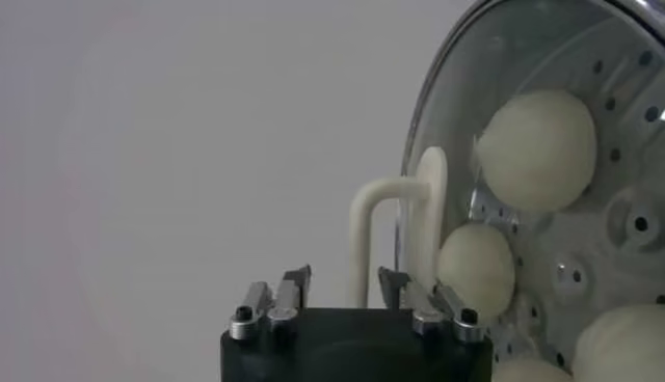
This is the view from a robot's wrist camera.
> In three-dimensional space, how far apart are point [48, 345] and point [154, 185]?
Somewhere around 314 millimetres.
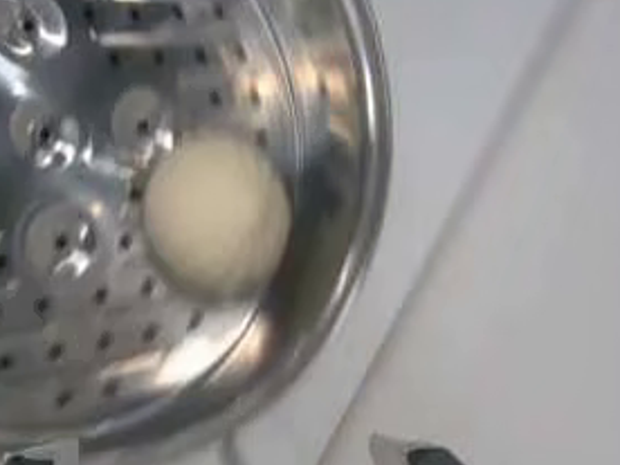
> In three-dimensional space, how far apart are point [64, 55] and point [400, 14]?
Somewhere around 380 millimetres.
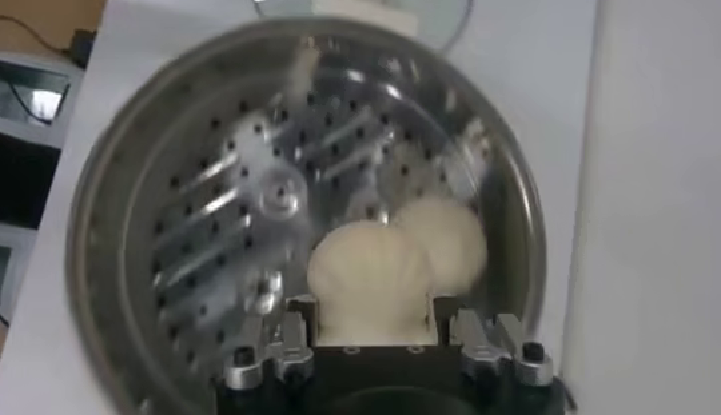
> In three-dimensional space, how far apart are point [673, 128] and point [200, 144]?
Somewhere around 586 millimetres.
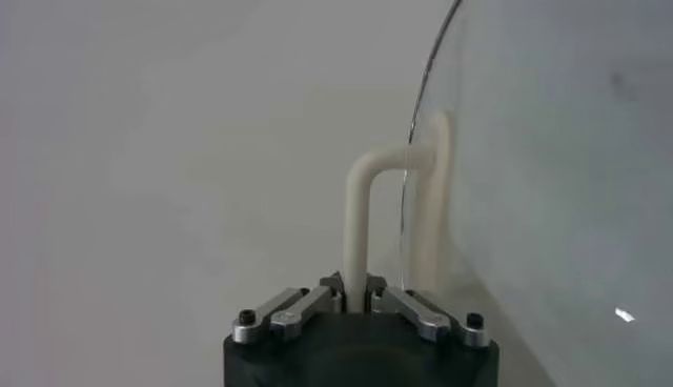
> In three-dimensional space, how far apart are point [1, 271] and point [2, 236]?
Somewhere around 43 millimetres.
